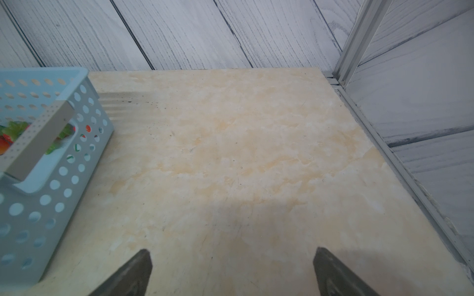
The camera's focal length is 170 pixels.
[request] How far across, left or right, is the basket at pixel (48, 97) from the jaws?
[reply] 0.222 meters left.
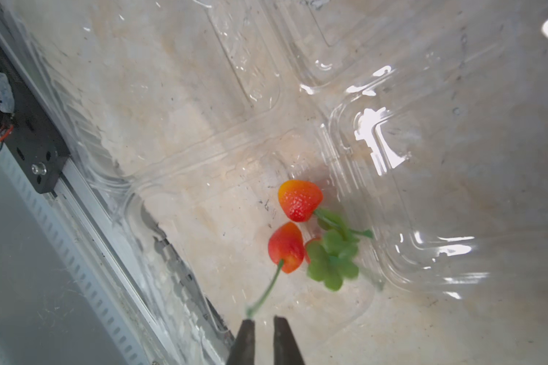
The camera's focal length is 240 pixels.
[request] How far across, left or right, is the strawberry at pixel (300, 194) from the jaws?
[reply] 0.017 meters right.
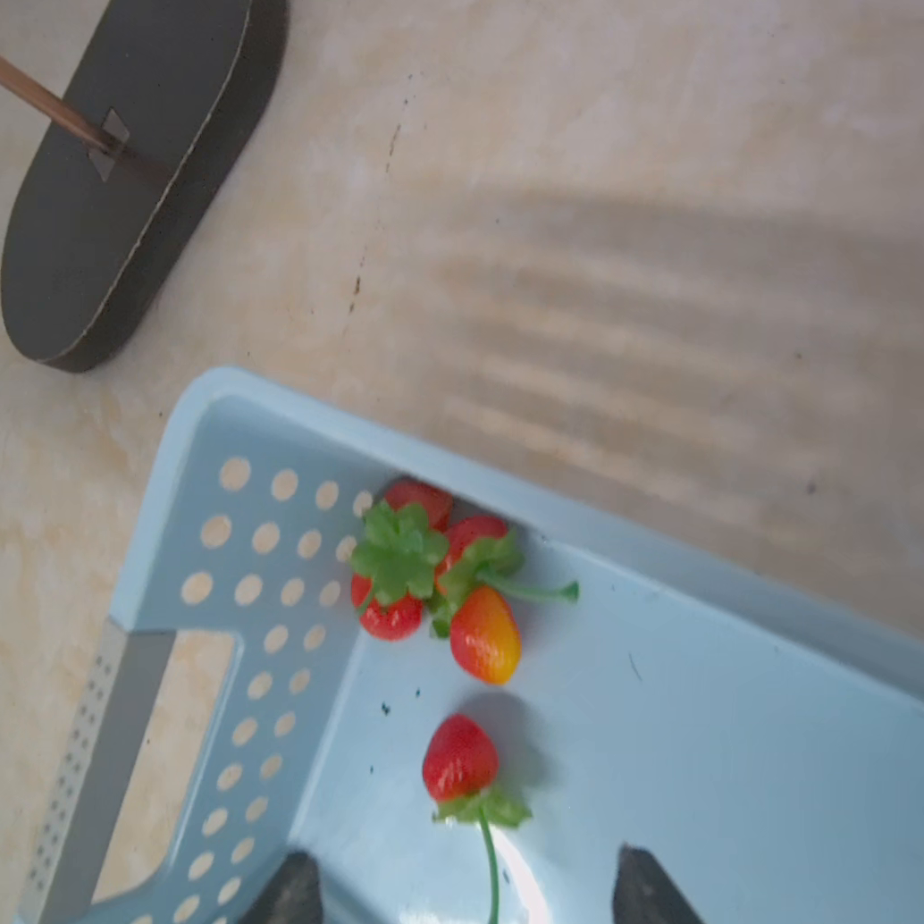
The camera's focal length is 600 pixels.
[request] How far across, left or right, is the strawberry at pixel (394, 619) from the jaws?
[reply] 0.025 meters left.
